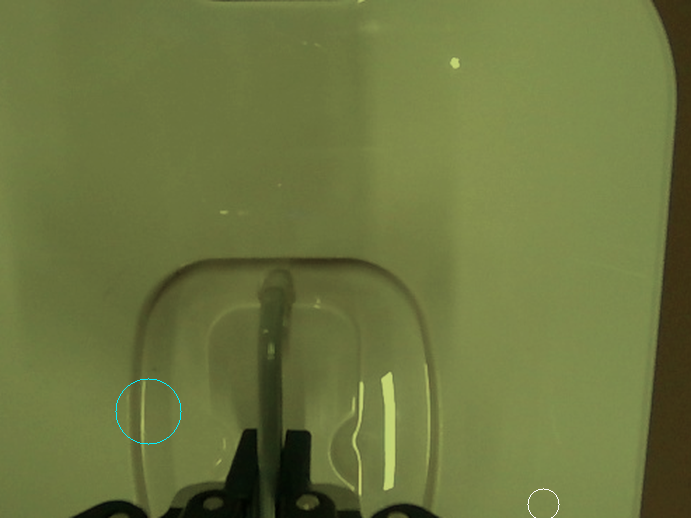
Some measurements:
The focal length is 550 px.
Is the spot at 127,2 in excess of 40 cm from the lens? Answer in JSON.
{"answer": false}
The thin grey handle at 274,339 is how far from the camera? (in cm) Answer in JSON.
{"answer_cm": 17.7}
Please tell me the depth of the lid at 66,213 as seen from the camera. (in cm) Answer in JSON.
{"answer_cm": 18.6}
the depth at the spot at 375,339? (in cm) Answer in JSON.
{"answer_cm": 19.8}
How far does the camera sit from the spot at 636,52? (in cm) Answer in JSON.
{"answer_cm": 17.9}
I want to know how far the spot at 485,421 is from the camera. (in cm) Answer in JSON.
{"answer_cm": 20.2}
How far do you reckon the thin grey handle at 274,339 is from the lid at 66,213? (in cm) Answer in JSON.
{"answer_cm": 8.7}
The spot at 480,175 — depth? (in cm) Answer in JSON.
{"answer_cm": 19.2}
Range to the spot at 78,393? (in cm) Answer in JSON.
{"answer_cm": 18.9}
